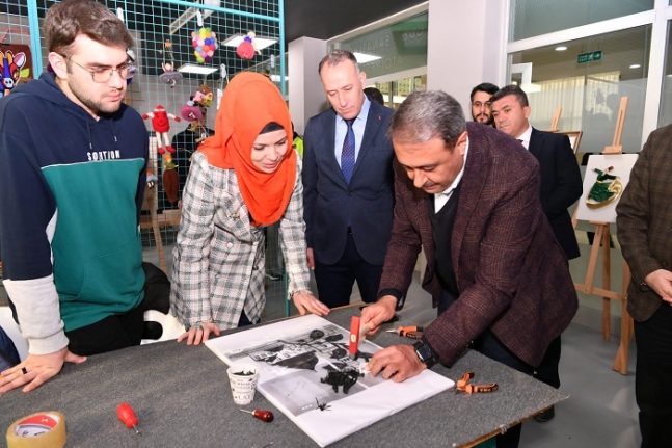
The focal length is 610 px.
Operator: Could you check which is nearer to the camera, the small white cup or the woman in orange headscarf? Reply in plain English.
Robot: It's the small white cup.
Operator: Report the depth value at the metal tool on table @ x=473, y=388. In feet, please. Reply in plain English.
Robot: That's 4.6 ft.
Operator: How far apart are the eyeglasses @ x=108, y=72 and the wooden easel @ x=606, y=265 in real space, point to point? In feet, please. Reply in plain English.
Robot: Looks like 9.6 ft.
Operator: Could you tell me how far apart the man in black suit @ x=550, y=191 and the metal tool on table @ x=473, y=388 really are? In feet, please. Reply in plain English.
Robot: Somewhere around 5.9 ft.
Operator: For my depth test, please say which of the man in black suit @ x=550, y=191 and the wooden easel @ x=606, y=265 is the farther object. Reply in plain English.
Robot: Probably the wooden easel.
